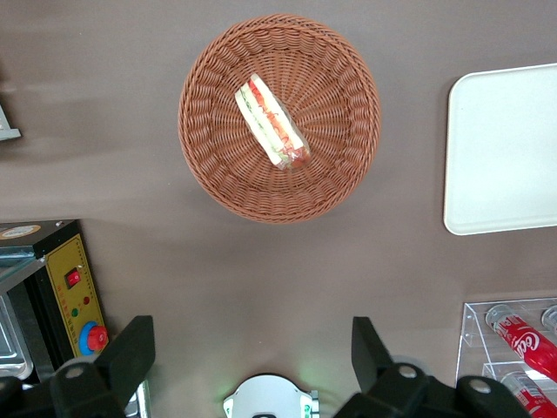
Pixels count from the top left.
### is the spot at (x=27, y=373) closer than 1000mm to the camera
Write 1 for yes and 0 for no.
1

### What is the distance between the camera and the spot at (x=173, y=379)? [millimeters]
709mm

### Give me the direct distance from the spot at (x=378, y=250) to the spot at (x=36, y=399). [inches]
22.4in

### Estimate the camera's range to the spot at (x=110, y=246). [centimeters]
61.2cm

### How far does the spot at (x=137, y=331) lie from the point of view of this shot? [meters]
0.132m

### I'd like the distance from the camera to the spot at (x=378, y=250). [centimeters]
61.2cm

